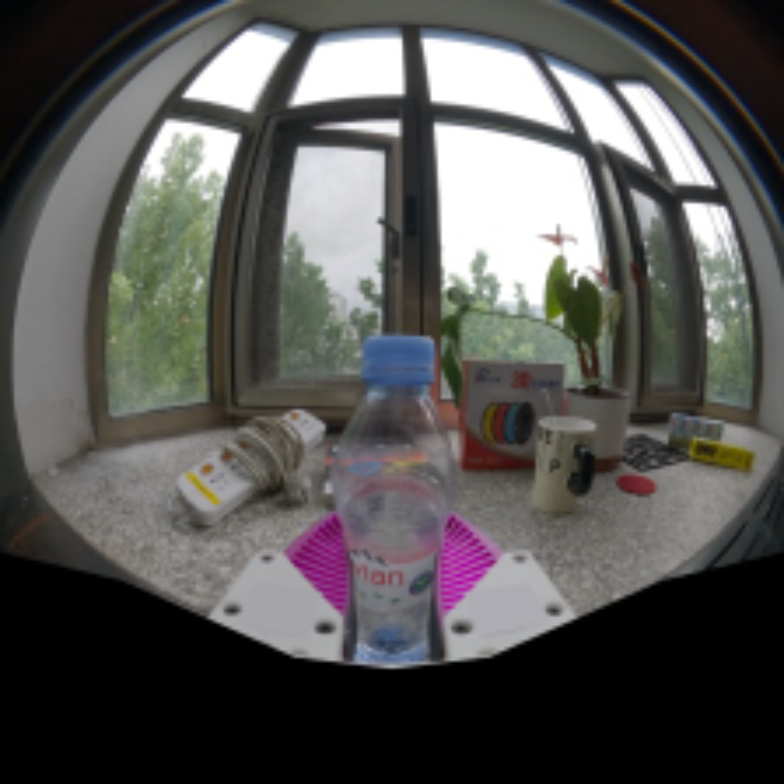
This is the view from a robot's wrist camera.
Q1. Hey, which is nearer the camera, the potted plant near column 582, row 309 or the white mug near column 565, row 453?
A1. white mug

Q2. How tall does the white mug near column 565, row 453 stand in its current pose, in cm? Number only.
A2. 13.0

